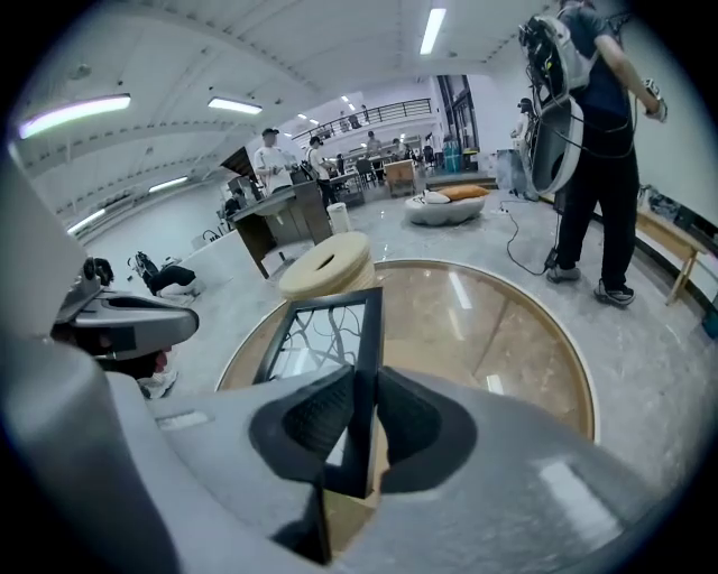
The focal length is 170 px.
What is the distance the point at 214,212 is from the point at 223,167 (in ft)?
5.351

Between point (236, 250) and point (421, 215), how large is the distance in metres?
2.723

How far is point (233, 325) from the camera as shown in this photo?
4.113ft

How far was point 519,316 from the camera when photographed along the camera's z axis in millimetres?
253

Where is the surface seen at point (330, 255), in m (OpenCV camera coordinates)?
(-0.073, -0.059, 0.363)

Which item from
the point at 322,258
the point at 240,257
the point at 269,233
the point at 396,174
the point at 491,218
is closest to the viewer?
the point at 322,258

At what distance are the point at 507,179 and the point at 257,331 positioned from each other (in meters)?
4.026

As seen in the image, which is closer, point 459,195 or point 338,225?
point 459,195

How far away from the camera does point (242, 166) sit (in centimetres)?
420.1

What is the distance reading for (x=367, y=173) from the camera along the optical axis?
4.289 m

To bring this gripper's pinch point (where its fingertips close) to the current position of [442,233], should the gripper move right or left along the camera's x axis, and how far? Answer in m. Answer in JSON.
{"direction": "right", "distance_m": 0.786}

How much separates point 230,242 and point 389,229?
2.391 m

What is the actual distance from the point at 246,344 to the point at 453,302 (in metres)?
0.482

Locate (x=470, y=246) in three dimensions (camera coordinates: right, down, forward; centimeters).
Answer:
(88.6, -29.9, 125.9)

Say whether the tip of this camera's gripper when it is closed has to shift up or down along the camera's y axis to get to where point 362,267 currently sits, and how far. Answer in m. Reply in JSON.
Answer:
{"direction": "up", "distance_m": 0.080}

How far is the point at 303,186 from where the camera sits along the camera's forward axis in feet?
4.272

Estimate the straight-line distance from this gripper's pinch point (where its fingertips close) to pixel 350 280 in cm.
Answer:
19.8

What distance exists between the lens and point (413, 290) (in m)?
0.413

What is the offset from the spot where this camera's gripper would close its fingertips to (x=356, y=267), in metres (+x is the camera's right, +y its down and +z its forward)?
(-0.006, -0.079, 0.191)

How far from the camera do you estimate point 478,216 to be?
66.78 inches

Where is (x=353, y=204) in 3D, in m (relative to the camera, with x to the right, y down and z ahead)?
(-0.246, -1.929, 3.999)

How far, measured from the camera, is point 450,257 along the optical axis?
1.204 metres

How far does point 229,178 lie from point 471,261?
25.601ft

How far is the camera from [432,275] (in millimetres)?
394

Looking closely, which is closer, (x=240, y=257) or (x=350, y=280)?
(x=350, y=280)

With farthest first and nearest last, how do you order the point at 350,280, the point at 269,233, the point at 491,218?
the point at 269,233 > the point at 491,218 > the point at 350,280

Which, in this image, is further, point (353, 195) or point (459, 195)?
point (353, 195)
